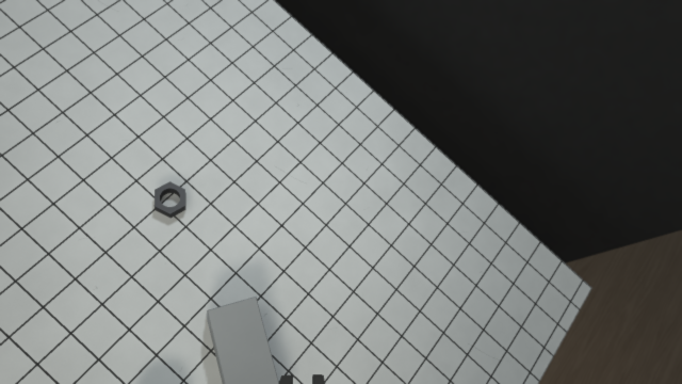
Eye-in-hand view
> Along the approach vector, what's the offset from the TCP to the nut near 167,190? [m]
0.290m.
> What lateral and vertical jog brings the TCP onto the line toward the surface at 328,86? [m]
Right by 0.009m, then up by 0.044m.
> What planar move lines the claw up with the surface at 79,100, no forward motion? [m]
Left by 0.218m, then up by 0.041m.
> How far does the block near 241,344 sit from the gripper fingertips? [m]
0.239m.
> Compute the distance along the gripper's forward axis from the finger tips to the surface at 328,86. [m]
0.405m.
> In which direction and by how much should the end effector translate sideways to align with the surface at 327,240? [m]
Right by 0.007m.
